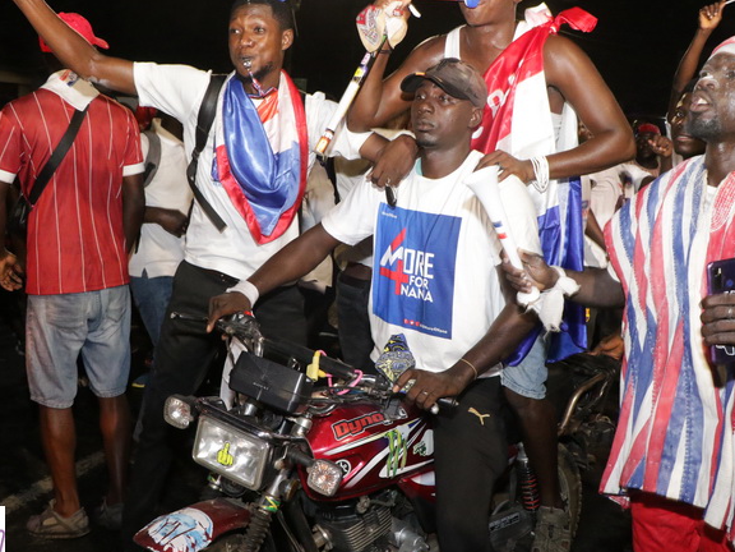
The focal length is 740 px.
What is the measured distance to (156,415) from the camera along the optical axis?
364cm

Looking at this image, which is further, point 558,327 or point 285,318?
point 285,318

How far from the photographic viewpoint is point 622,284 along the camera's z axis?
268 centimetres

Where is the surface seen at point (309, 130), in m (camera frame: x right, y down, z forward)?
(-0.28, -0.71, 3.65)

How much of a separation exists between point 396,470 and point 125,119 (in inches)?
103

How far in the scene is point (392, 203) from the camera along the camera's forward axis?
3.11 m

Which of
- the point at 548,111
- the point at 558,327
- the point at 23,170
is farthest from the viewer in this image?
the point at 23,170

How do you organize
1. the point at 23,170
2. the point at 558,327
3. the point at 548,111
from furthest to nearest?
the point at 23,170
the point at 548,111
the point at 558,327

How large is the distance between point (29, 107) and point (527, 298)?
3065mm

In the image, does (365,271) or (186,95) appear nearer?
(186,95)

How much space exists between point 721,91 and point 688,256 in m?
0.54

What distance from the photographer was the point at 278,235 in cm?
365

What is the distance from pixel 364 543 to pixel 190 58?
14.1 meters

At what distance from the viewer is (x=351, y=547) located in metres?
3.04

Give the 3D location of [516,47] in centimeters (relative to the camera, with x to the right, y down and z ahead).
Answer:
(70, -107, 344)

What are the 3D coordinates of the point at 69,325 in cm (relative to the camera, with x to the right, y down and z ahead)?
(-165, 27, 421)

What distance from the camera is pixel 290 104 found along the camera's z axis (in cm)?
364

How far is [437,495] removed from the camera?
2.97 meters

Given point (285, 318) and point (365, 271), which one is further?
point (365, 271)

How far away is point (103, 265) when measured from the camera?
425cm

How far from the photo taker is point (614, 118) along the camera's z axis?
3279 mm

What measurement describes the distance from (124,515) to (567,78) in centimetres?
300

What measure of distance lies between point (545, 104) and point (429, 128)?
2.36 feet
